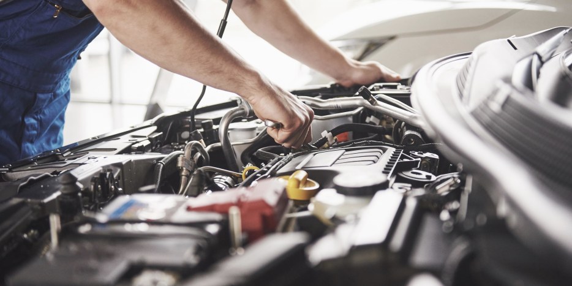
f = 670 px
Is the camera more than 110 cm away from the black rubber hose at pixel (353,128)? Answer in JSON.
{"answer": true}
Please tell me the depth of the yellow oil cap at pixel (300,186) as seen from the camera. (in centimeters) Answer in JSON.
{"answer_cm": 109.9}
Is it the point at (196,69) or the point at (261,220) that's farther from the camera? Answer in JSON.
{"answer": "point at (196,69)"}
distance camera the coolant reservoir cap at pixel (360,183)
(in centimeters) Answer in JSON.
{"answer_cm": 102.1}
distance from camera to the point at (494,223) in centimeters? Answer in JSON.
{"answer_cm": 82.3}
